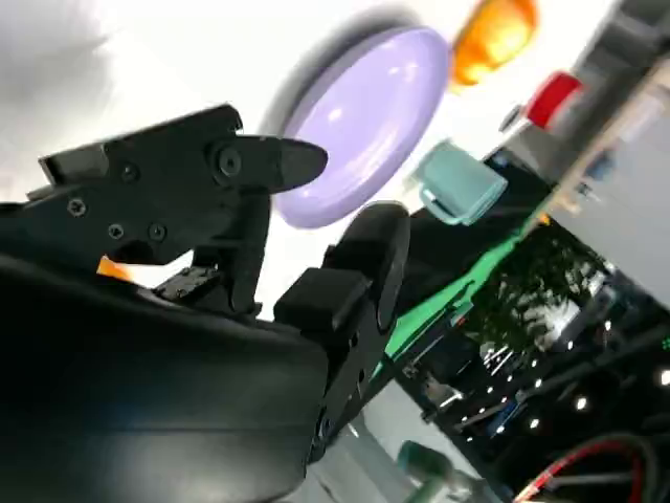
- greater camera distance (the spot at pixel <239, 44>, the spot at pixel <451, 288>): The spot at pixel <451, 288>
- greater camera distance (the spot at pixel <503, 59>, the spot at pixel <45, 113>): The spot at pixel <503, 59>
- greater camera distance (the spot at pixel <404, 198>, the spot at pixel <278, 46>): The spot at pixel <404, 198>
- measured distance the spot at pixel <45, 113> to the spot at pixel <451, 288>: 99 centimetres
